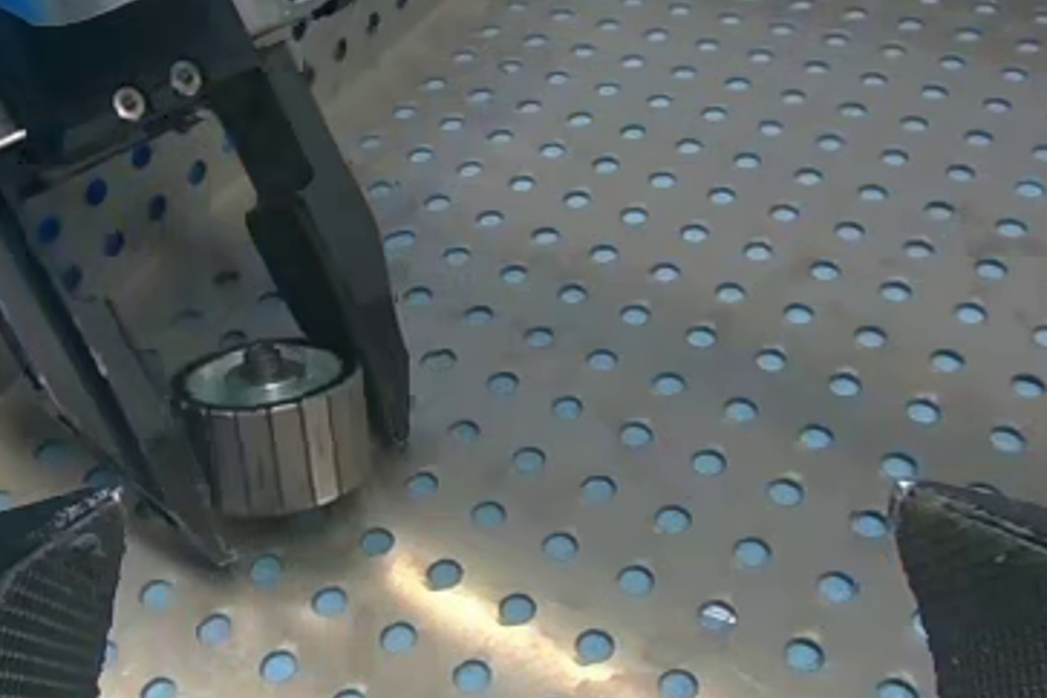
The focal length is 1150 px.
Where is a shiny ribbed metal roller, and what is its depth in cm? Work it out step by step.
Position in the image: (275, 411)
Endpoints: (254, 345), (309, 509)
Apparent span = sqrt((309 - 254)^2 + (509 - 345)^2) = 173 px
True span ≈ 3.5 cm
Depth = focal length * true span / apparent span = 1150 * 3.5 / 173 = 23.3 cm
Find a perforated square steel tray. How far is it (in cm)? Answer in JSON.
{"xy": [829, 134], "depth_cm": 31.9}
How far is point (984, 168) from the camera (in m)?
0.302
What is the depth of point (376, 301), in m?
0.238
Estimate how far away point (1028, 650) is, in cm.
8.2
